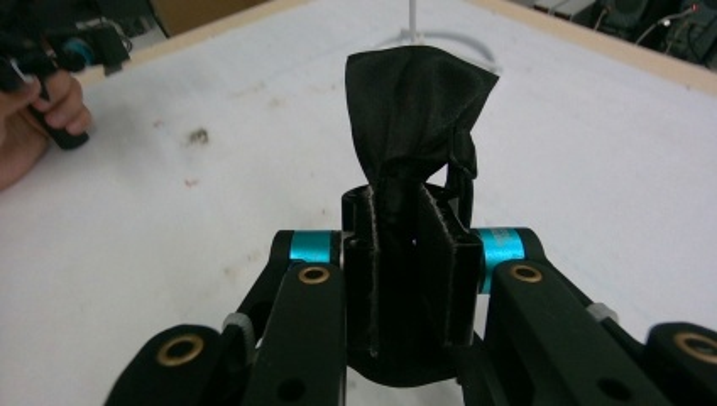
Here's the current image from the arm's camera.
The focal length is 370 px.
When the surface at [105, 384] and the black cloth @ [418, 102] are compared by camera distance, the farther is the surface at [105, 384].
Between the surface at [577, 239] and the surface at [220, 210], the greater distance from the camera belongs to the surface at [220, 210].
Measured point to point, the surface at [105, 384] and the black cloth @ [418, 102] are twenty-one centimetres apart.
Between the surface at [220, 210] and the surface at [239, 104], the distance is thirteen centimetres.
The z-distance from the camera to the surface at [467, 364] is eight centimetres.
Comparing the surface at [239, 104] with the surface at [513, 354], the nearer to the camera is the surface at [513, 354].
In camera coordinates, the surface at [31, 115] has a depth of thirty centimetres.
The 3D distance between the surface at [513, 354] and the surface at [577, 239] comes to eighteen centimetres.
